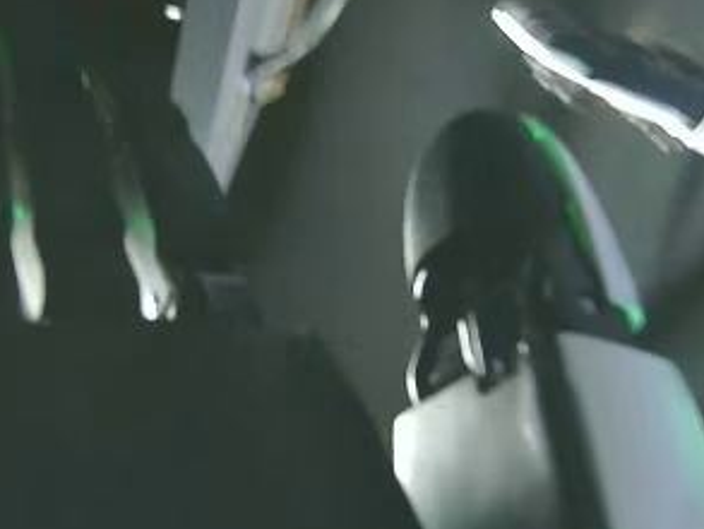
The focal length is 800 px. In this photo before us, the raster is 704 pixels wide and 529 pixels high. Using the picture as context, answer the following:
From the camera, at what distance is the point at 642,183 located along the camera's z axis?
0.969 meters

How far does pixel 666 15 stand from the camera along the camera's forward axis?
87.4cm

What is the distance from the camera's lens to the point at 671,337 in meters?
1.041

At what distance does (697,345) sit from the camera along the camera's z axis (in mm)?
1030

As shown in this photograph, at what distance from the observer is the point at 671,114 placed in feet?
1.476

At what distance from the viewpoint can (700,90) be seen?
45.4 centimetres

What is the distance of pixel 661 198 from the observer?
96.9cm
